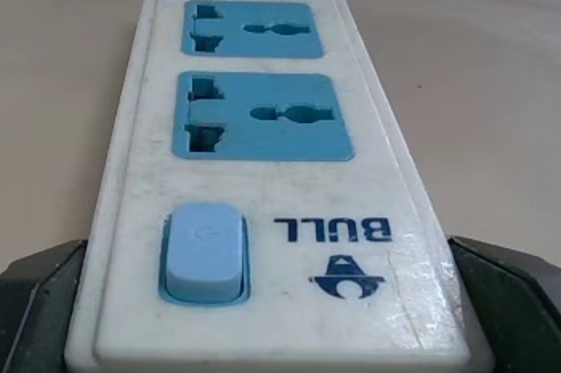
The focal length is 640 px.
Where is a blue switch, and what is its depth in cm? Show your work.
Position in the image: (205, 248)
Opposite edges: (164, 252), (246, 252)
Apparent span = 246 - 164 = 82 px
Physical span ~ 1.1 cm
Distance = focal length * physical span / apparent span = 640 * 1.1 / 82 = 8.6 cm
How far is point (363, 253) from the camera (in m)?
0.093
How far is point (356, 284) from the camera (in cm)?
8.8
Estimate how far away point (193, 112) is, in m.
0.126
